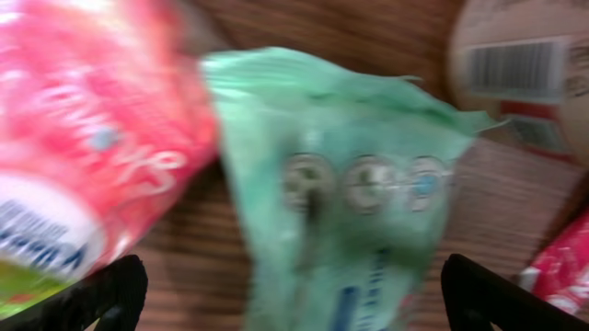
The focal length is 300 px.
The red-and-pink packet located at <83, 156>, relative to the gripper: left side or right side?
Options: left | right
left
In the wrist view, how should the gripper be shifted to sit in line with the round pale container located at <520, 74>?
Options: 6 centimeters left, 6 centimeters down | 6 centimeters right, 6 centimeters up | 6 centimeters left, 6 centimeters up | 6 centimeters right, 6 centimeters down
6 centimeters right, 6 centimeters up
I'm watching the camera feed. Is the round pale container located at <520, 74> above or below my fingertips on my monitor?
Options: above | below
above
